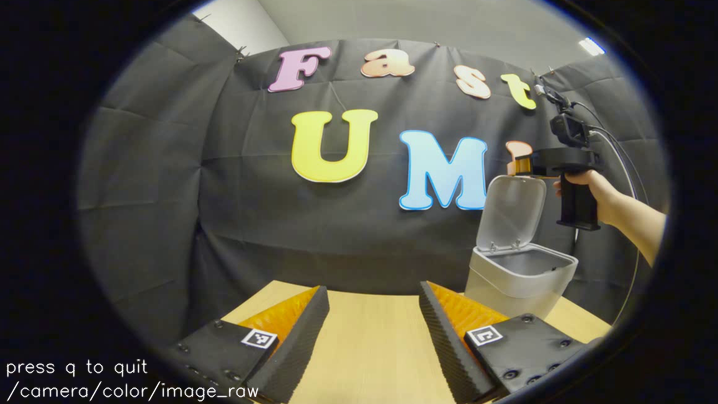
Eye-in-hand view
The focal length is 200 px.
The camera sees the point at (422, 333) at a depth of 430 mm.
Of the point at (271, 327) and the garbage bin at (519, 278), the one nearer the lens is the point at (271, 327).
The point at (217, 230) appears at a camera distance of 723 mm.
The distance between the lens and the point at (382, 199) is 678 mm.
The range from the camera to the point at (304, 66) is 711 mm.
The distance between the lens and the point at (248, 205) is 715 mm.
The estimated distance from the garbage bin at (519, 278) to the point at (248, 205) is 872 mm.
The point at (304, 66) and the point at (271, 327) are 1048 mm apart.
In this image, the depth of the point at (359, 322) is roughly 505 mm.
